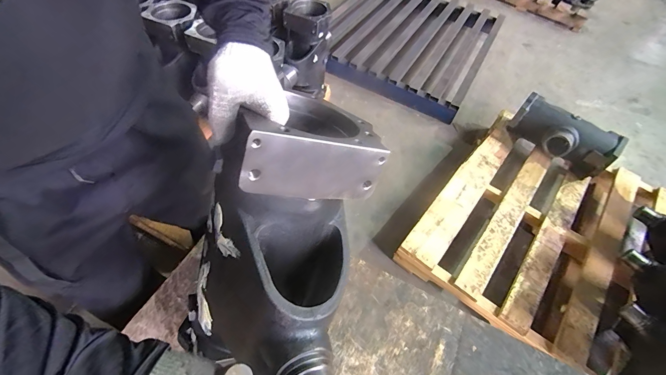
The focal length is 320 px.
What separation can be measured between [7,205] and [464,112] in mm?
1995

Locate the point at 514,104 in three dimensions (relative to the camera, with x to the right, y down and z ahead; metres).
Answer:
(1.090, -0.499, 1.923)

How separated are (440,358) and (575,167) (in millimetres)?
1250

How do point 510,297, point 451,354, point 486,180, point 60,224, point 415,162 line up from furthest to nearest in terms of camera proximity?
point 415,162, point 486,180, point 510,297, point 451,354, point 60,224

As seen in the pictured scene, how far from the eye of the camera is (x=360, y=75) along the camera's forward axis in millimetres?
1835

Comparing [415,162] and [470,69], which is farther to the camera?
[470,69]

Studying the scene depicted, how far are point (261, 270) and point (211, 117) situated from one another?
0.160m

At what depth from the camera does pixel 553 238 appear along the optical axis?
3.948ft

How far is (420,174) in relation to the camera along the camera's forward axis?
5.089 feet

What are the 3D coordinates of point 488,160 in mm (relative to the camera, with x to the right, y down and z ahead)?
(695, -122, 1423)

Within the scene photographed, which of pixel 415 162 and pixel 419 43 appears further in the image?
pixel 419 43

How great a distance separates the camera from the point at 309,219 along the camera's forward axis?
1.205 feet

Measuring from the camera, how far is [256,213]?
0.354 m

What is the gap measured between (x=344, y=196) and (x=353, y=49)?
183.4 centimetres

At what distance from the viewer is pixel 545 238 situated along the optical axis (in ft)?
3.966

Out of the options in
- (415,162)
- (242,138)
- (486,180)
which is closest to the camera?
(242,138)

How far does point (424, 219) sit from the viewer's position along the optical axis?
49.05 inches

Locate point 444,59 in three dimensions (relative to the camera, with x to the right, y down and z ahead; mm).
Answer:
(669, -762, 1909)

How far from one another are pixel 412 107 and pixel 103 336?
1720mm

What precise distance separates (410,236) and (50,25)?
112.9 cm

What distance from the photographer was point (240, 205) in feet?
1.176

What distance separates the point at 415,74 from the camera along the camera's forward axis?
182.4 centimetres

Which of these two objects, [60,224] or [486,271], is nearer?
[60,224]
